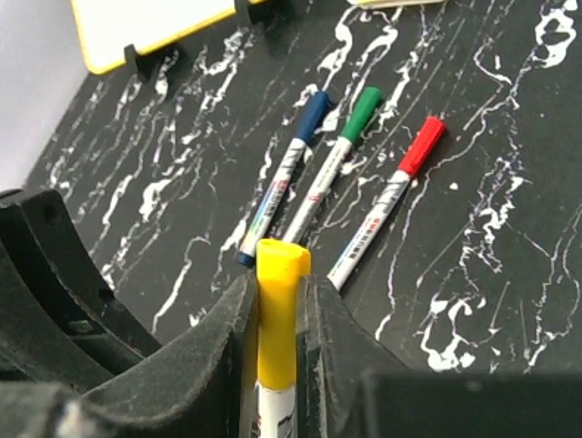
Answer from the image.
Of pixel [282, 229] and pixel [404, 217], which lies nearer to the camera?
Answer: Pixel [404, 217].
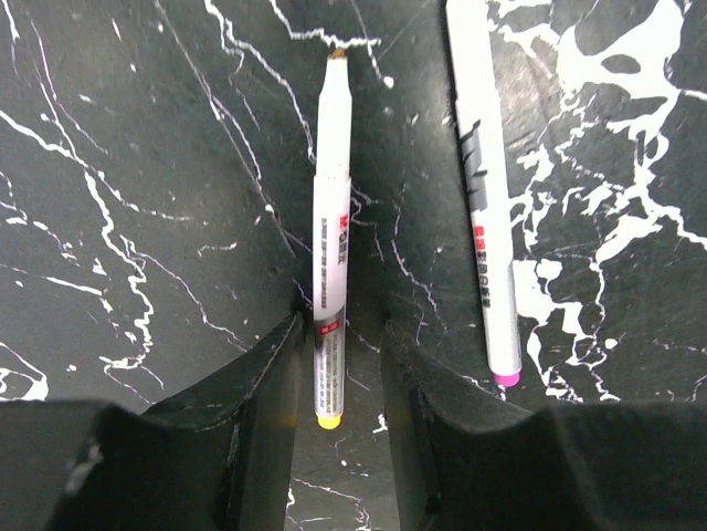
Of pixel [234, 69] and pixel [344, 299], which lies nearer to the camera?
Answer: Pixel [234, 69].
